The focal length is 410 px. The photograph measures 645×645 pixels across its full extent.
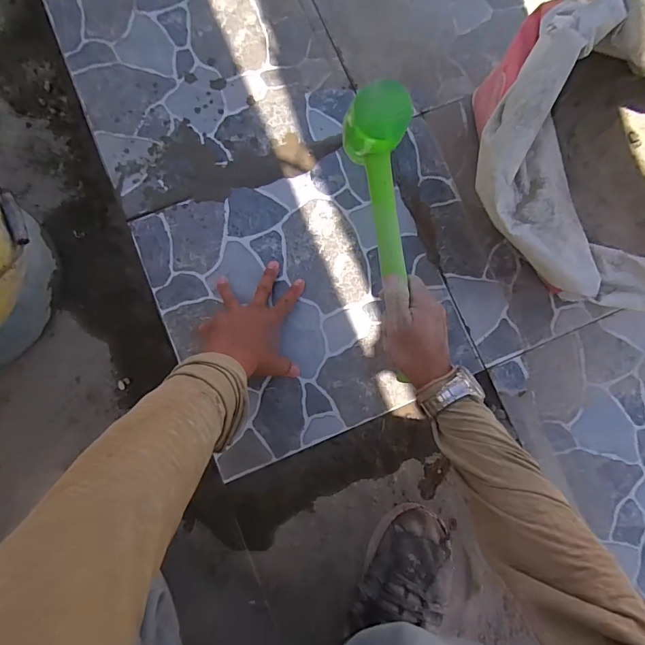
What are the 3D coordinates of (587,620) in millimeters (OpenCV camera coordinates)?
(194, 218, 296)

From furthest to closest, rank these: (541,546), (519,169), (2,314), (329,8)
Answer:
1. (329,8)
2. (2,314)
3. (519,169)
4. (541,546)

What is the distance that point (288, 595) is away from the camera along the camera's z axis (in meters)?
0.560

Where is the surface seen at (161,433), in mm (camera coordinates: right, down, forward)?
(-113, 78, 285)

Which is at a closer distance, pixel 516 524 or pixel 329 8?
pixel 516 524

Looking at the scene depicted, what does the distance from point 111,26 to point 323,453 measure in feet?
2.473

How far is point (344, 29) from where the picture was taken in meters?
0.664

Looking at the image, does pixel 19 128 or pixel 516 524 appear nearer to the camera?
pixel 516 524

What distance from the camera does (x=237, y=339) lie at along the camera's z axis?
45.5 centimetres

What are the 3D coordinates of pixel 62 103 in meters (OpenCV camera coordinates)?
(-0.416, -0.351, 0.648)

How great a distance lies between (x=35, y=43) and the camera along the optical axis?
67.1 centimetres

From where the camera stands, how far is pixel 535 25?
480 millimetres

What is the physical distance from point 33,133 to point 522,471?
0.845 metres

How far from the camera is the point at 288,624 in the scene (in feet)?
1.825

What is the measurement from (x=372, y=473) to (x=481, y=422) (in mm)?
231

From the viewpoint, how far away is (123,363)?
0.603 metres

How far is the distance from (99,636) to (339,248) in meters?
0.519

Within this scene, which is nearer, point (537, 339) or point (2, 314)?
point (2, 314)

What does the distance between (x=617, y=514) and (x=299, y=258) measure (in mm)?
584

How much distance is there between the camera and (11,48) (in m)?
0.684

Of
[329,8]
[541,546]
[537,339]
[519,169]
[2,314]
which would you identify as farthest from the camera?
[329,8]

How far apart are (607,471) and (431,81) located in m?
0.655

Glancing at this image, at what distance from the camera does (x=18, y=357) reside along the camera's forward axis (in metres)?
0.596
